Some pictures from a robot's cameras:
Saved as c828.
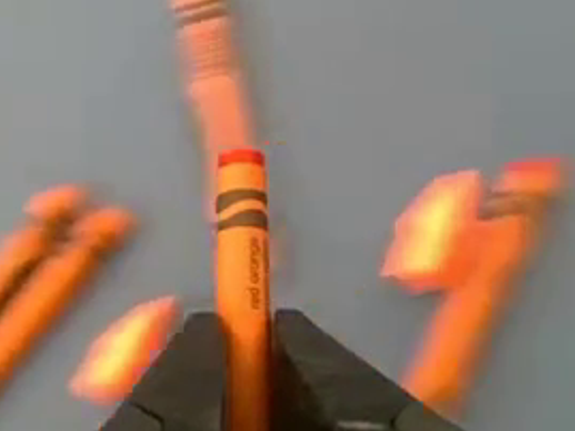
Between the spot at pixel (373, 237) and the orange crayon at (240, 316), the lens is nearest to the orange crayon at (240, 316).
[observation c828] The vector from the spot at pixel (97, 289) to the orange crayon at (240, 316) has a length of 7.9 centimetres.
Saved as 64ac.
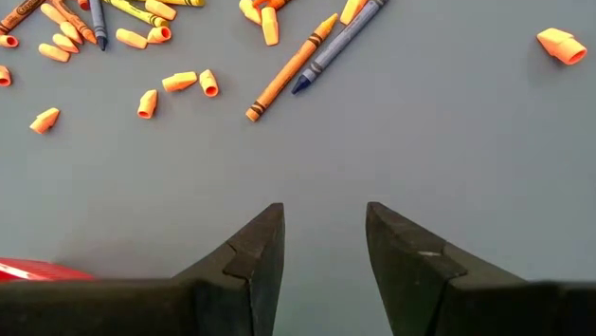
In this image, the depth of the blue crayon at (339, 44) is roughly 20.4 centimetres.
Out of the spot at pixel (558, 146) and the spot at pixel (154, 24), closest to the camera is the spot at pixel (558, 146).
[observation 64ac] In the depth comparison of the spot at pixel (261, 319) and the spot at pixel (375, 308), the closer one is the spot at pixel (261, 319).
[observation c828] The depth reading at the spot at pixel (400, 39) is 17.5 centimetres.
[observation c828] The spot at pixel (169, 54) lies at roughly 18.8 centimetres from the camera.
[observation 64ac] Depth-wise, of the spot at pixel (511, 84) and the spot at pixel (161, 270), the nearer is the spot at pixel (511, 84).
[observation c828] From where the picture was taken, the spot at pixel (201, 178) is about 17.4 centimetres away.
